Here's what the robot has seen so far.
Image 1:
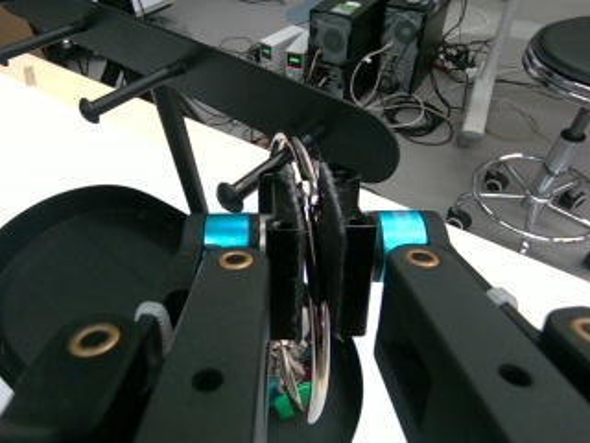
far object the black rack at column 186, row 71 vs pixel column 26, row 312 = pixel column 26, row 312
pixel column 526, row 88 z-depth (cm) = 162.7
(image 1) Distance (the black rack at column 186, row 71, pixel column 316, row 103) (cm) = 6.0
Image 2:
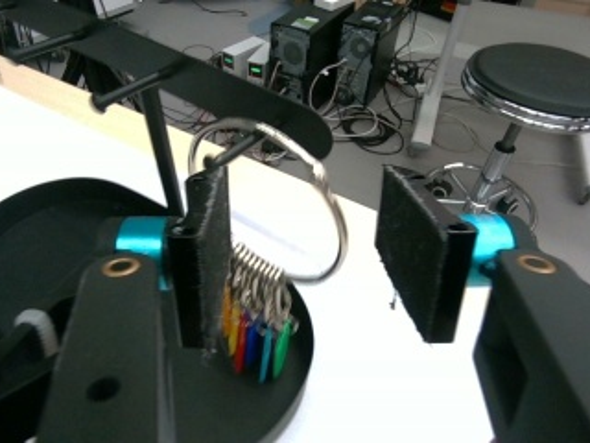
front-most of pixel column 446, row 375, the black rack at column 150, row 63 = black rack at column 150, row 63
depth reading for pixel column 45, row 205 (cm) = 35.5
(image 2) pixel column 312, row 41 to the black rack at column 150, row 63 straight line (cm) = 133.3
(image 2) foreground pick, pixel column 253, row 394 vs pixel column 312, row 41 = pixel column 253, row 394
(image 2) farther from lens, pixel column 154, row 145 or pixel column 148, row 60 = pixel column 154, row 145
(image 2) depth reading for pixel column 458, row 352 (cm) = 29.7
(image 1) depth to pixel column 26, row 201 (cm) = 35.9
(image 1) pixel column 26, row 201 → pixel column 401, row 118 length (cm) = 137.7
